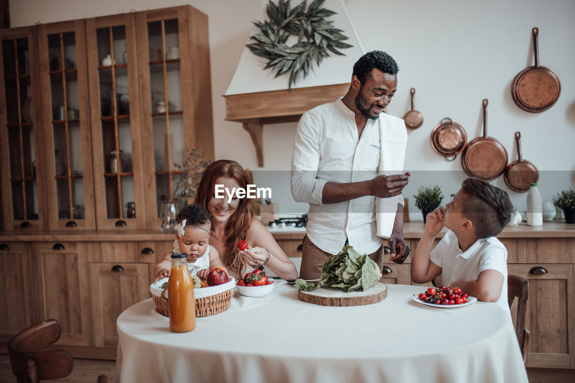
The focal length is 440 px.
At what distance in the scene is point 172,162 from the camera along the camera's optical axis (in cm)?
313

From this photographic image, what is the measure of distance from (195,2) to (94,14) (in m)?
0.89

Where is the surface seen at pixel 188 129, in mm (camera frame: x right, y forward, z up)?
(-683, 3021, 431)

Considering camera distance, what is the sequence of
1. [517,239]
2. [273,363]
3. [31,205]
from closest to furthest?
1. [273,363]
2. [517,239]
3. [31,205]

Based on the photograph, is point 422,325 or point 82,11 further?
point 82,11

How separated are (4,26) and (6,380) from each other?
274cm

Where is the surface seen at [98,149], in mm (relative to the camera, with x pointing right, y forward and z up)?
(-1362, 3152, 301)

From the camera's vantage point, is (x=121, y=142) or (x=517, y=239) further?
(x=121, y=142)

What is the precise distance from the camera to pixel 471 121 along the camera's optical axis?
283cm

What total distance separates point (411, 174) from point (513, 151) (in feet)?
2.08

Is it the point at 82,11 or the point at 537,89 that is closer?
the point at 537,89

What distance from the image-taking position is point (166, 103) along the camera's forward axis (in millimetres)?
3047

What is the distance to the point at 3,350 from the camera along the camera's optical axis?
3.09m

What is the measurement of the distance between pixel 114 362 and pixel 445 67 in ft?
9.55

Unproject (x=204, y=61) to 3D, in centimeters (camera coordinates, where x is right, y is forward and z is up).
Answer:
(-61, 318, 94)

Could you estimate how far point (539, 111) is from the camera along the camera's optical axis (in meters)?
2.71

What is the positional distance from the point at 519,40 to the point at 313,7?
1305 millimetres

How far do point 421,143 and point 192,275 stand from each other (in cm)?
200

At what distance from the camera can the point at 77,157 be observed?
3342mm

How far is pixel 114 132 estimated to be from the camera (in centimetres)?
318

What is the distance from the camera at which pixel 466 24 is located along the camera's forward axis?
2816mm

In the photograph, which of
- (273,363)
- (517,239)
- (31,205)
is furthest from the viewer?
(31,205)

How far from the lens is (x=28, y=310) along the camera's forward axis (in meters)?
2.99
